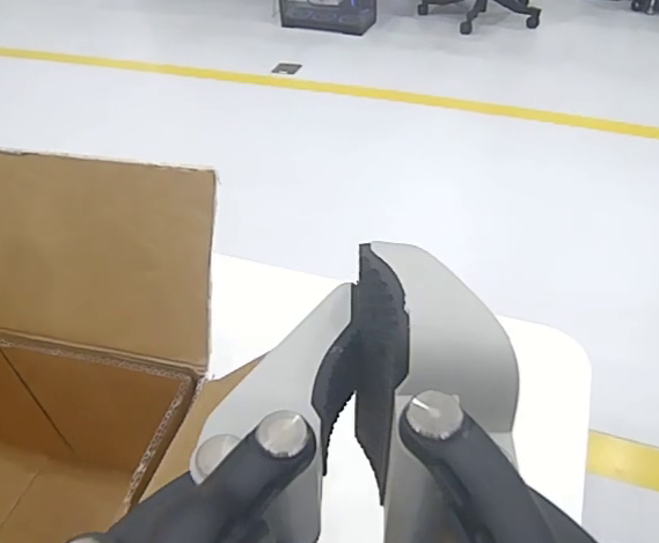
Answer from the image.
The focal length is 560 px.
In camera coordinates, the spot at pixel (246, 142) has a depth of 2075 mm.
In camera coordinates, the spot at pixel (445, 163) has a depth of 1912 mm.
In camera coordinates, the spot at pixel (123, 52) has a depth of 2790 mm.
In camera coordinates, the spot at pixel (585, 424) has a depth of 465 mm.
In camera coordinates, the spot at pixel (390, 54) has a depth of 2603 mm.
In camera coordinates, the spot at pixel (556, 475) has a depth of 433 mm.
